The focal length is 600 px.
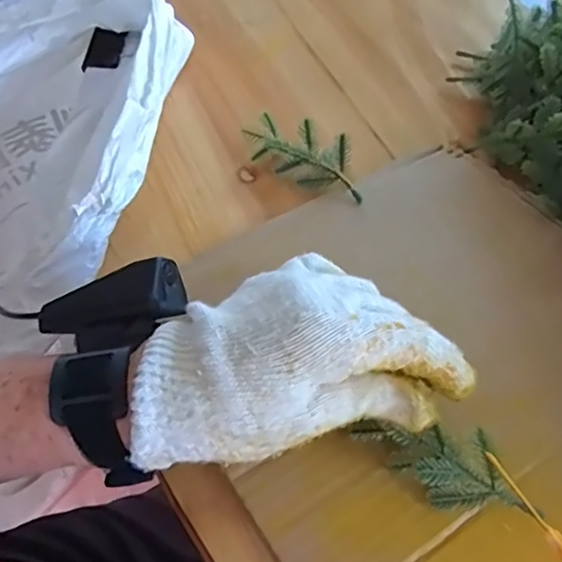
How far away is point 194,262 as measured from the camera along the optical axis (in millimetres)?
354

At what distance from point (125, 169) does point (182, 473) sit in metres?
0.18

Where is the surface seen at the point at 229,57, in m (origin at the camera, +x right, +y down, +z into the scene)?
(-0.041, -0.176, 0.476)

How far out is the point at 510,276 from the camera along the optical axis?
352mm

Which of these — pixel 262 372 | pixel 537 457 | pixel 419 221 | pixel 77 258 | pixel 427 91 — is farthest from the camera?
pixel 427 91

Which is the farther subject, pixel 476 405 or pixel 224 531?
pixel 476 405

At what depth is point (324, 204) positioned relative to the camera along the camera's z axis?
0.39m

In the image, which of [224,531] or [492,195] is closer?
[224,531]

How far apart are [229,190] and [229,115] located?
0.07 m

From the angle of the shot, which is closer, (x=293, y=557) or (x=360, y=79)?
(x=293, y=557)

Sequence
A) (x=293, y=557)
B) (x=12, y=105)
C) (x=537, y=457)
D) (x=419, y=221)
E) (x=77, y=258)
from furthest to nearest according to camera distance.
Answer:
(x=12, y=105) → (x=419, y=221) → (x=77, y=258) → (x=537, y=457) → (x=293, y=557)

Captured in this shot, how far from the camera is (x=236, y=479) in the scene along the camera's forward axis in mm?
282

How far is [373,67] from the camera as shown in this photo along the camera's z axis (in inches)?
18.79

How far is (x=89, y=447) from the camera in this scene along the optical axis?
252 mm

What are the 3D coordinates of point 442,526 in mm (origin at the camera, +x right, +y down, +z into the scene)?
(74, 113, 274)

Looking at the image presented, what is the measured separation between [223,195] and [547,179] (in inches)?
8.15

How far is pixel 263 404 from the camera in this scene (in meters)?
0.23

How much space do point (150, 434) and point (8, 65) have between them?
0.36 m

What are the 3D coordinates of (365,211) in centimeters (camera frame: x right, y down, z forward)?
(5.3, -4.4, 38.2)

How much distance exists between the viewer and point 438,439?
0.909ft

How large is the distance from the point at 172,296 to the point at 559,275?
8.82 inches

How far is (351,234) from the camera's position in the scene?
370 millimetres

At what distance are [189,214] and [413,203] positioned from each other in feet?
0.47
